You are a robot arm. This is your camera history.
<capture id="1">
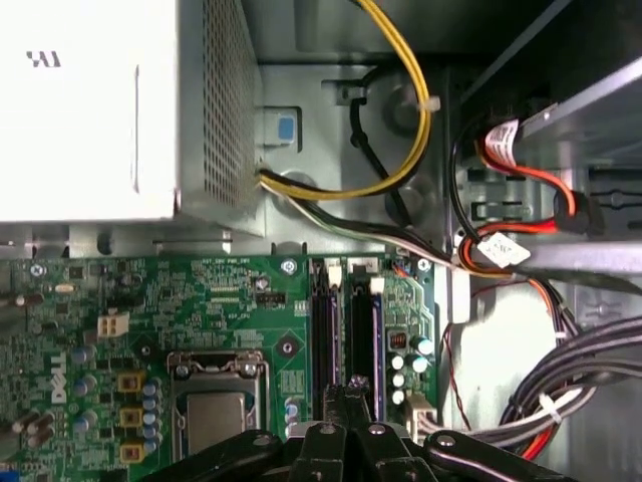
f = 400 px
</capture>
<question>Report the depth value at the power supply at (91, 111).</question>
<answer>7.1 centimetres</answer>
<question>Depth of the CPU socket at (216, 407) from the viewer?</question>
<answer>20.6 centimetres</answer>
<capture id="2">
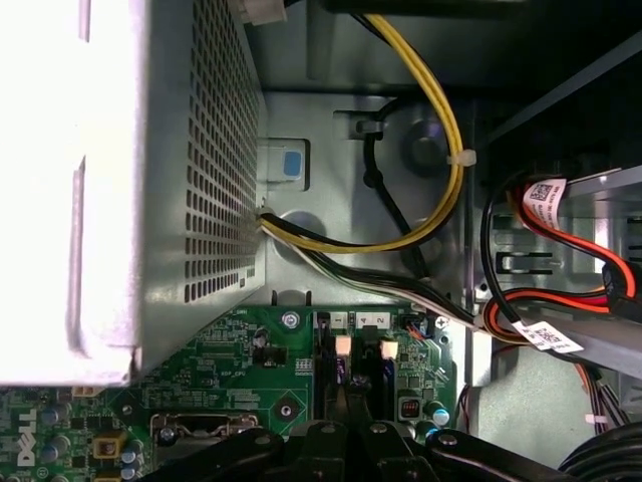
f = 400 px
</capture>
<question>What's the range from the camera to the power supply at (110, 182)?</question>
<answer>4.9 centimetres</answer>
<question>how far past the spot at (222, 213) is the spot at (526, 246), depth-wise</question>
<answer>10.1 centimetres</answer>
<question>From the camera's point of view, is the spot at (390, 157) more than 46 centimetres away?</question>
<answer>no</answer>
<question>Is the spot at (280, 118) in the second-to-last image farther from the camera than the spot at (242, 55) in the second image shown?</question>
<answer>yes</answer>
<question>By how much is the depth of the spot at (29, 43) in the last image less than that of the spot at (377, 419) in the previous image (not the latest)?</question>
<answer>14.8 centimetres</answer>
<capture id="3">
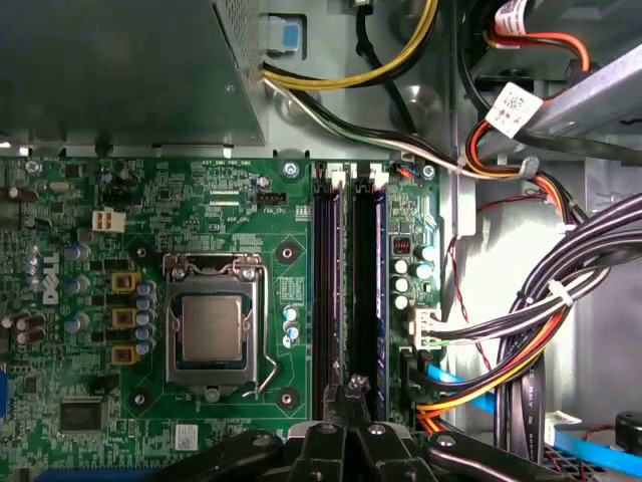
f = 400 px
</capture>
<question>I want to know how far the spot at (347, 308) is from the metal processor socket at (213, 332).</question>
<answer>6.9 centimetres</answer>
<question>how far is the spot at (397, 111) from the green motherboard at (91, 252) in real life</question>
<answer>18.0 centimetres</answer>
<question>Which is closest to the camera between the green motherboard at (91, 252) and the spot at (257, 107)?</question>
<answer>the spot at (257, 107)</answer>
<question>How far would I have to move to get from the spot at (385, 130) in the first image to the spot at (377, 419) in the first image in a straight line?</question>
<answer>15.6 centimetres</answer>
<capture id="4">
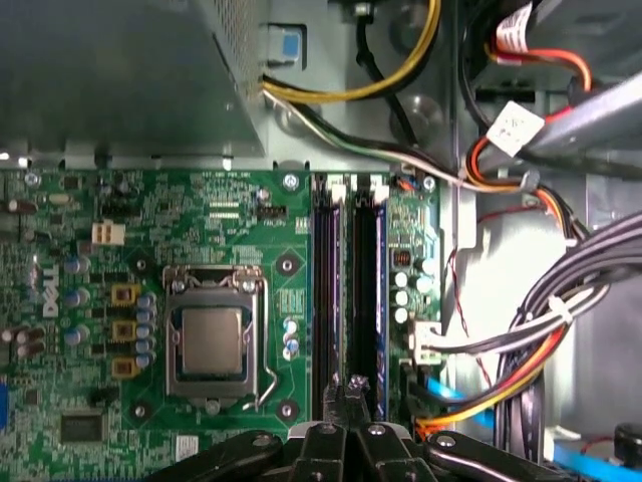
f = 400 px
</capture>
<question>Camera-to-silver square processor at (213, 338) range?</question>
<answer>20.0 centimetres</answer>
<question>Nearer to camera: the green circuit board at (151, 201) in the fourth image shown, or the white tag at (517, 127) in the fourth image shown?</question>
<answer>the white tag</answer>
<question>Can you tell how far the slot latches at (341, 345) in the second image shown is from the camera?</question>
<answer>18.7 centimetres</answer>
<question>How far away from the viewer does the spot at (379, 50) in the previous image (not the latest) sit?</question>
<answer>22.3 centimetres</answer>
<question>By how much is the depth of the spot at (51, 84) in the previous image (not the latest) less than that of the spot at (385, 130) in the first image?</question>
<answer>8.9 centimetres</answer>
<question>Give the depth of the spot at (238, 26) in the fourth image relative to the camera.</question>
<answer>12.7 centimetres</answer>
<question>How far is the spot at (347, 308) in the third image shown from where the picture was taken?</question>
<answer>20.6 centimetres</answer>
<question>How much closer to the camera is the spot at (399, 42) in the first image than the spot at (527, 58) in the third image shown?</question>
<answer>5.1 centimetres</answer>
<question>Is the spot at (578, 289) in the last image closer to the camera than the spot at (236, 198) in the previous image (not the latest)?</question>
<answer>yes</answer>
